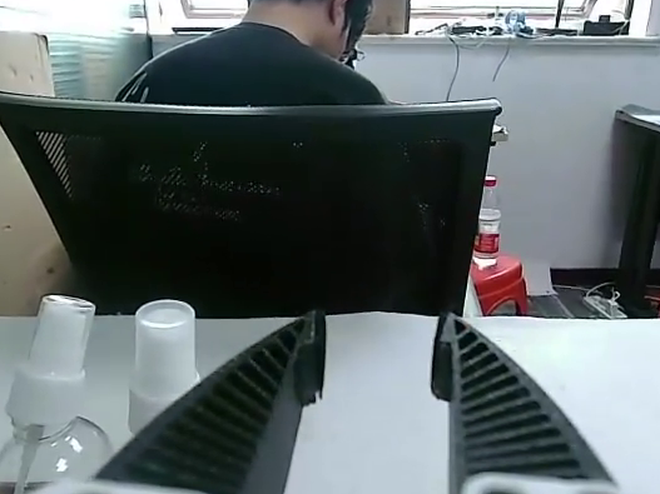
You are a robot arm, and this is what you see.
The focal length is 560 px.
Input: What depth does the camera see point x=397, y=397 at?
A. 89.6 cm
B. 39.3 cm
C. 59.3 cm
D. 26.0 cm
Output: B
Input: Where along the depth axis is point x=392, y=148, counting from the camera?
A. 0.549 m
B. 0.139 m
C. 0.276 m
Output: A
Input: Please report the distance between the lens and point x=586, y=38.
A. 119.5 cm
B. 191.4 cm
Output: B
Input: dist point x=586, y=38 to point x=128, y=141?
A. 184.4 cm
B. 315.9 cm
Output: A
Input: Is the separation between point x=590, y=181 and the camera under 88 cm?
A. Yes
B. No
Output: B
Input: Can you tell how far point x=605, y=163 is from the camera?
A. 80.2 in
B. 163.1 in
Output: A
